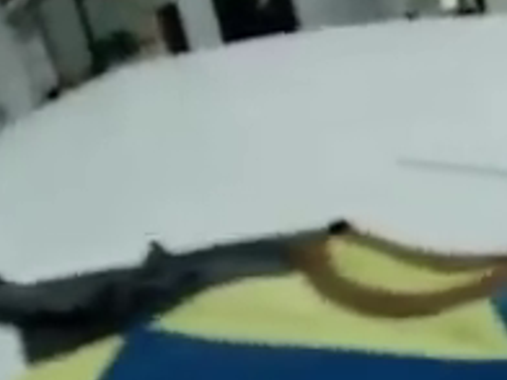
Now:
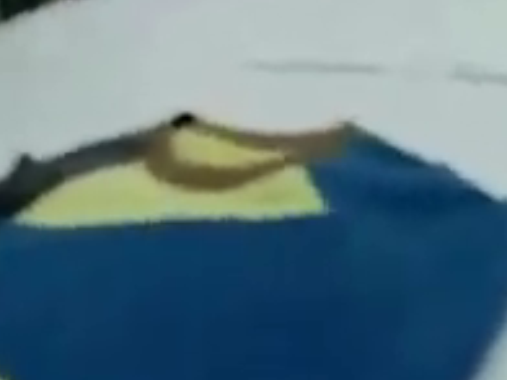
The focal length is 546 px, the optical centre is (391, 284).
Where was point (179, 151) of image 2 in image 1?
[344, 266]
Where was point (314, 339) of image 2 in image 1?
out of view
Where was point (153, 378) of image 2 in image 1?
out of view
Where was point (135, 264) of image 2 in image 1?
out of view
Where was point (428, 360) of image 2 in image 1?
out of view
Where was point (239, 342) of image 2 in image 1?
out of view
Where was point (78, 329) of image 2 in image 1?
out of view
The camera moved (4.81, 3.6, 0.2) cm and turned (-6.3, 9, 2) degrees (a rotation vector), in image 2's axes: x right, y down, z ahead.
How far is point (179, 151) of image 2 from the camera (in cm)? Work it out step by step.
Match in image 1: (344, 266)
Lens distortion: too large to triangulate
Depth ≈ 30.2 cm
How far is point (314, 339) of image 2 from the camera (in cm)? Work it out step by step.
Match in image 1: out of view, so can't triangulate
Depth ≈ 17.8 cm
